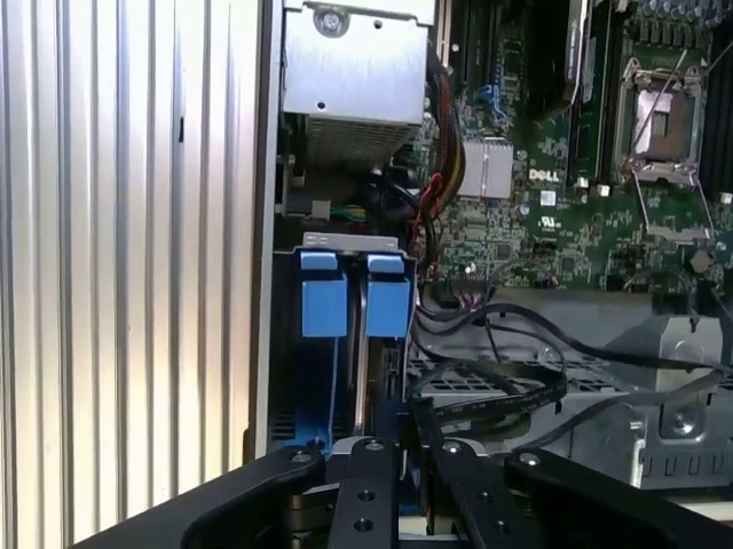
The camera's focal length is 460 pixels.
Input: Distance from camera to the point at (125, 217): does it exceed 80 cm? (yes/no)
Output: no
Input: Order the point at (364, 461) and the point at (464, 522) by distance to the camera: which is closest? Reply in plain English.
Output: The point at (464, 522) is in front.
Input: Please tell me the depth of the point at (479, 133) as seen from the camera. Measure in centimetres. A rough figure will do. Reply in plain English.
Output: It's roughly 35 cm from the lens.
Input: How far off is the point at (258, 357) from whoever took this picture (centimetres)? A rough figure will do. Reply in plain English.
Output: Close to 20 cm.
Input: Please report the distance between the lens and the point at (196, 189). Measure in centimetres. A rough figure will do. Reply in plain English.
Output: Close to 34 cm.
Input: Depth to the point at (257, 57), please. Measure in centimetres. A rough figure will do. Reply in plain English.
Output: That's 34 cm.
